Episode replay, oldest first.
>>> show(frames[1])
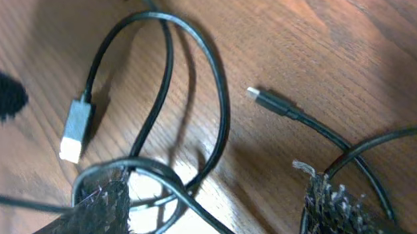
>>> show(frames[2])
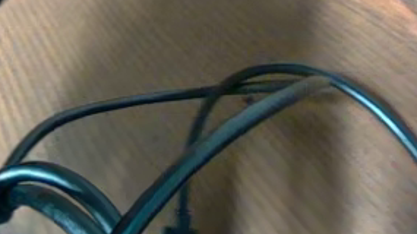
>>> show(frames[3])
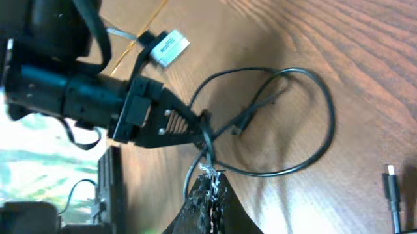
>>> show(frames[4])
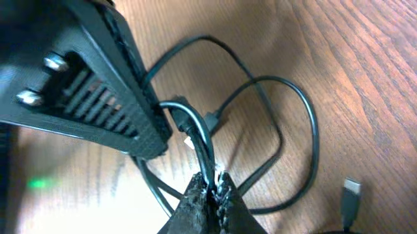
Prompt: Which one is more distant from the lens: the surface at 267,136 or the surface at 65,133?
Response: The surface at 267,136

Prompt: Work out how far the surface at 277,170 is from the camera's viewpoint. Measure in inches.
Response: 7.2 inches

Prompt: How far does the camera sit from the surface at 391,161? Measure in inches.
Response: 6.4 inches

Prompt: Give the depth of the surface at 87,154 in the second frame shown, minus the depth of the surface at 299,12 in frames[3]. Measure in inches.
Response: -1.9 inches

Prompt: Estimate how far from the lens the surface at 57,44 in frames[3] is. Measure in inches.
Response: 7.1 inches

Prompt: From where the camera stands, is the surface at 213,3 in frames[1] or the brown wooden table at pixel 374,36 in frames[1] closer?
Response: The brown wooden table at pixel 374,36 in frames[1]

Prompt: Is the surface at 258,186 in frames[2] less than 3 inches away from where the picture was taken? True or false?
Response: False

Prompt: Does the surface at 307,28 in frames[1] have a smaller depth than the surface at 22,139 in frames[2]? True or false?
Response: True

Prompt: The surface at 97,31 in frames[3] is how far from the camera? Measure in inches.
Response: 6.8 inches

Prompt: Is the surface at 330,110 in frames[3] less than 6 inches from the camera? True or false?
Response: False

